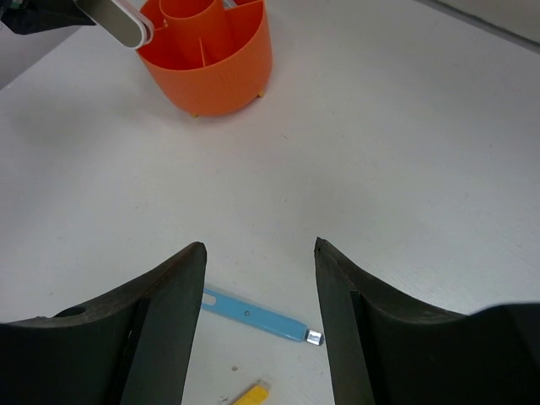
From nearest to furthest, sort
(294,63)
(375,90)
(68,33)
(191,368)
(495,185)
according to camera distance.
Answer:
(191,368) → (495,185) → (375,90) → (294,63) → (68,33)

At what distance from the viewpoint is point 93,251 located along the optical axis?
1.223ft

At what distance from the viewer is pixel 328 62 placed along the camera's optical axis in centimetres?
42.7

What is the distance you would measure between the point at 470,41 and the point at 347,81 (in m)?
0.161

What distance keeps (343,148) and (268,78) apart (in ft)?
0.464

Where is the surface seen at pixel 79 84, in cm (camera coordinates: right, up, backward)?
(-27.6, 17.3, -47.5)

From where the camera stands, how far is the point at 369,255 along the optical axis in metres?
0.329

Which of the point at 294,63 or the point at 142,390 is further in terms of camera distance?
the point at 294,63

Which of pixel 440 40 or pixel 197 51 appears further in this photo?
pixel 440 40

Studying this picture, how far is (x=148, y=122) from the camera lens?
431mm

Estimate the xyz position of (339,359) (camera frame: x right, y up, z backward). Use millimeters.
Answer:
(20, -44, -96)

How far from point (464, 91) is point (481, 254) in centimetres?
19.3

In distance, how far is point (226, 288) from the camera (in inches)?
13.27

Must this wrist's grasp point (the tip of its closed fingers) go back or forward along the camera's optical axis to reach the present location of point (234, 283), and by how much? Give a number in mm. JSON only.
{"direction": "forward", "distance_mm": 188}

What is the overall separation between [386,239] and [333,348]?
24.8 cm

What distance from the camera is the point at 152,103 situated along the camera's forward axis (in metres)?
0.443

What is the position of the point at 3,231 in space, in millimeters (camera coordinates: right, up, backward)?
(-325, -32, -400)

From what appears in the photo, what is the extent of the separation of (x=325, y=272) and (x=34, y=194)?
17.13 inches

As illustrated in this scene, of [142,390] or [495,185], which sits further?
[495,185]

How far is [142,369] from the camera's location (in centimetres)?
7.6

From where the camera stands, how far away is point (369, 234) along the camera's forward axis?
337mm

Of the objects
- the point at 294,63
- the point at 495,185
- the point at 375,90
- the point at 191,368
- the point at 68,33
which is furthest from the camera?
the point at 68,33

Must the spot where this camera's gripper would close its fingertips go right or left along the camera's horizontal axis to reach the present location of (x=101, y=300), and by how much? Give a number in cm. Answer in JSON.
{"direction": "left", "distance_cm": 3.8}

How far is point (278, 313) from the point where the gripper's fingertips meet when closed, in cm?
19.2

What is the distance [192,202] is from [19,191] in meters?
0.235

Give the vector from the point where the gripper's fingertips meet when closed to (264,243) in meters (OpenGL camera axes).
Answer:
(-0.002, -0.021, -0.200)

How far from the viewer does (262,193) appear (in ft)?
1.215
